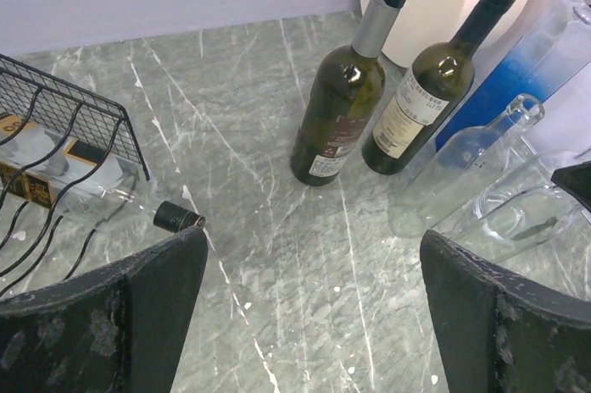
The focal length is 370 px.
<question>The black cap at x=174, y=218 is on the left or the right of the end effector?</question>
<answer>left</answer>
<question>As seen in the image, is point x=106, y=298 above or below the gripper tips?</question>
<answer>below</answer>
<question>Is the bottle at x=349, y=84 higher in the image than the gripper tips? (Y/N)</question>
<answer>Y</answer>
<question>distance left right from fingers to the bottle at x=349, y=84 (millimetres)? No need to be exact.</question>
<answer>26 mm to the right</answer>
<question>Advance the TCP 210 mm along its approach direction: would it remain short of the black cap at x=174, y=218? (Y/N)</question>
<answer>N</answer>
